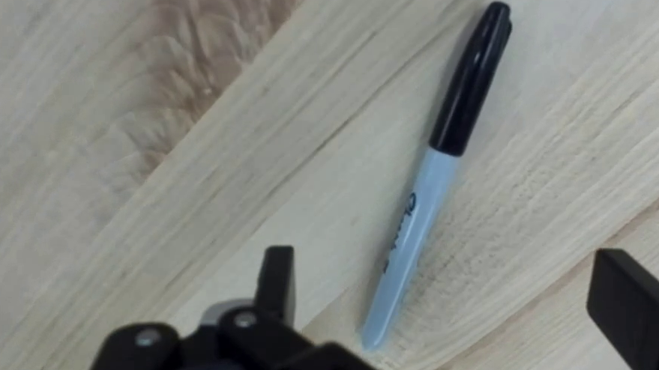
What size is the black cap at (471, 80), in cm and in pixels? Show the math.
Actual size ≈ 5.0 cm
Edge pixels: (444, 152), (501, 3)
Apparent size = √((501 − 444)² + (152 − 3)²) = 160 px
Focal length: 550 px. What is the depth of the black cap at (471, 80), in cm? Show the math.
Distance from the camera = focal length × actual size ÷ apparent size = 550 × 5.0 ÷ 160 = 17.2 cm
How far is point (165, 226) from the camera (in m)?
0.209
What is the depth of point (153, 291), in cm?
21.9
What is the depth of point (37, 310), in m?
0.222
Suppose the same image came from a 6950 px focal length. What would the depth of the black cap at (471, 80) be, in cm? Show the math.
Distance from the camera = focal length × actual size ÷ apparent size = 6950 × 5.0 ÷ 160 = 217.2 cm
